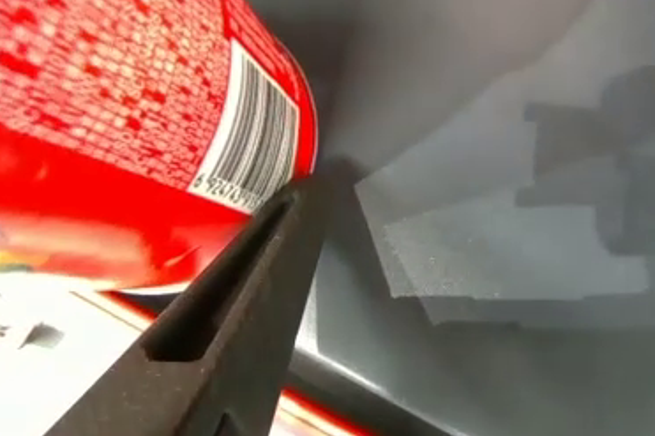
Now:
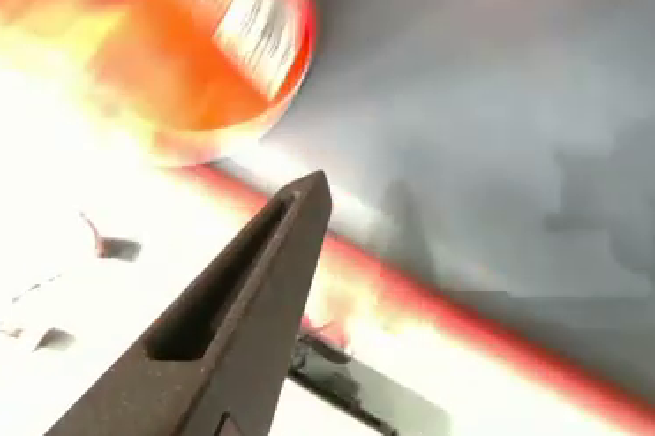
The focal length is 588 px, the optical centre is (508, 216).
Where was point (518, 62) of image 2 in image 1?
[553, 173]
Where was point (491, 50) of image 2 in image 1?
[519, 156]
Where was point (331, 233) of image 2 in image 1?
hidden
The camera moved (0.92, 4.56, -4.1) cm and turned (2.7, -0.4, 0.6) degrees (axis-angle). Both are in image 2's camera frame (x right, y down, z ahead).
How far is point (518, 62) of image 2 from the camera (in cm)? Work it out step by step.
Match in image 1: (553, 173)
Lens distortion: small
With the camera's turn undone = (553, 173) rotated by (-2.7, 0.4, -0.6) degrees = (557, 200)
Shift in y = 200 − 62 = 138 px
Pixels from centre = 200 − 216 = -16 px
Depth = (focal length × move down − pixels from centre × move ahead) ÷ shift = (588 × 4.56 − (-16) × (-4.1)) ÷ 138 = (2681.28 − 65.6) ÷ 138 = 2615.68 ÷ 138 = 19.0 cm
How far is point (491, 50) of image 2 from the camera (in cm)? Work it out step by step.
Match in image 1: (519, 156)
Lens distortion: small
With the camera's turn undone = (519, 156) rotated by (-2.7, 0.4, -0.6) degrees = (523, 184)
Shift in y = 184 − 50 = 134 px
Pixels from centre = 184 − 216 = -32 px
Depth = (focal length × move down − pixels from centre × move ahead) ÷ shift = (588 × 4.56 − (-32) × (-4.1)) ÷ 134 = (2681.28 − 131.2) ÷ 134 = 2550.08 ÷ 134 = 19.0 cm
